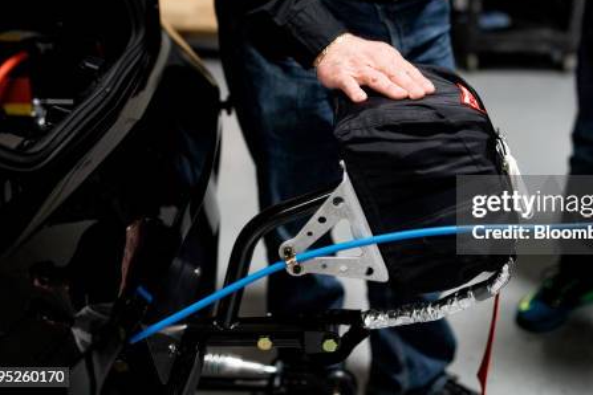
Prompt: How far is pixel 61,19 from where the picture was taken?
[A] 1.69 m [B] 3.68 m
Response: A

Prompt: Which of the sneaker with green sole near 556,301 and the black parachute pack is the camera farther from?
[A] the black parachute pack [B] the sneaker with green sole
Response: B

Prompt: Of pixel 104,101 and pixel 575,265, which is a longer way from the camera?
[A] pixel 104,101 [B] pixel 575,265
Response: B

